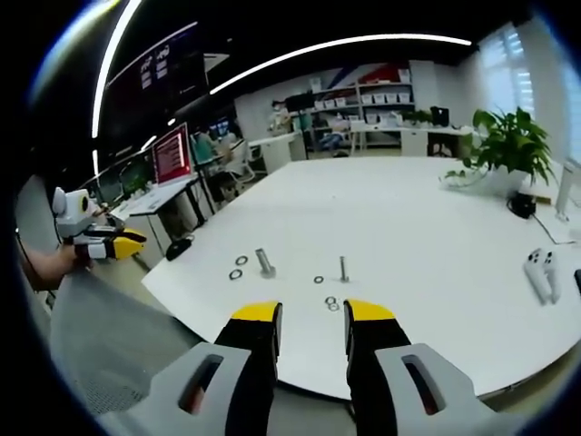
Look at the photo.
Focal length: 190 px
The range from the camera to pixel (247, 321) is 0.08 m.
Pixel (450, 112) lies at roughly 3.36 m from the camera.
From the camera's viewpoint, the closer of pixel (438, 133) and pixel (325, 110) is pixel (438, 133).
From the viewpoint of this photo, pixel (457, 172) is 0.54 m away.
